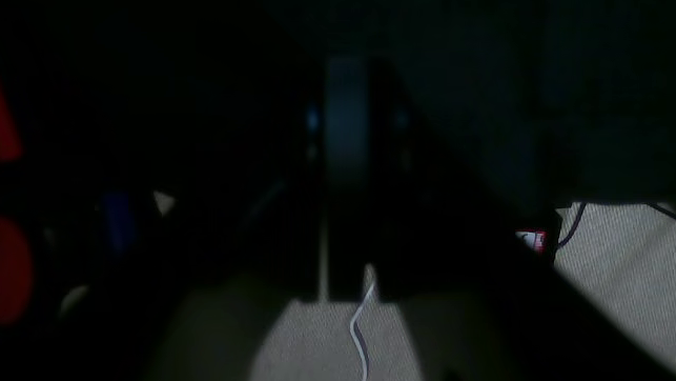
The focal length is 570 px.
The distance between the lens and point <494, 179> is 14.8 centimeters.
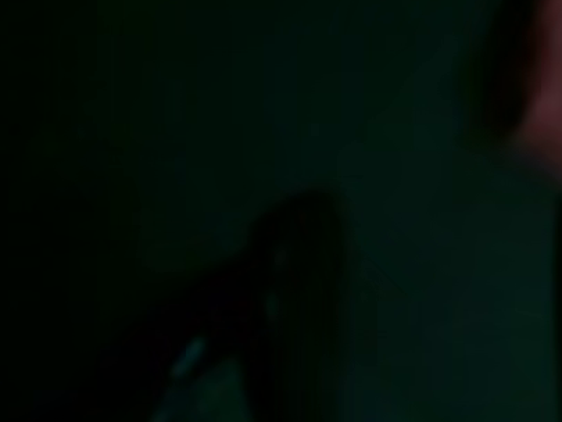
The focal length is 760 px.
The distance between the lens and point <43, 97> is 15.9 centimeters.
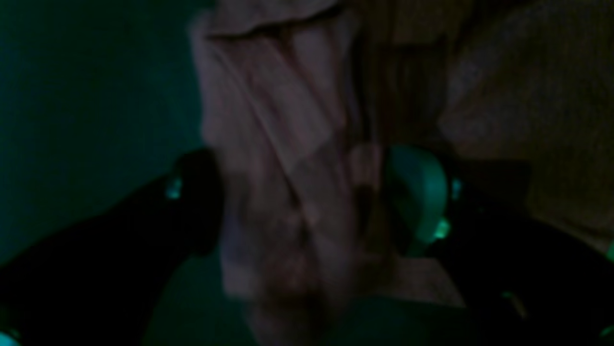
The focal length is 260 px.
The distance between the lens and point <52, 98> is 11.6 centimeters.
